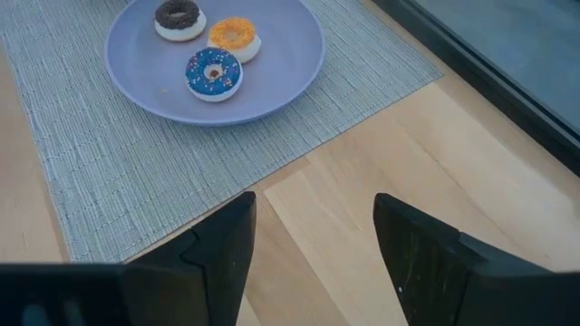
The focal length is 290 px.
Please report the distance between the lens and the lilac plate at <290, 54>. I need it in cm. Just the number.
29.5
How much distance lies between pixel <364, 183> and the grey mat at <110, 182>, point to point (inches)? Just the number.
7.8
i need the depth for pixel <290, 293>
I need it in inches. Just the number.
7.7
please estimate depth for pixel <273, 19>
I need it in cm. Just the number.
31.6
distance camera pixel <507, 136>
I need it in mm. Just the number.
272
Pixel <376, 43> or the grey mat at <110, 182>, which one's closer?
grey mat at <110, 182>
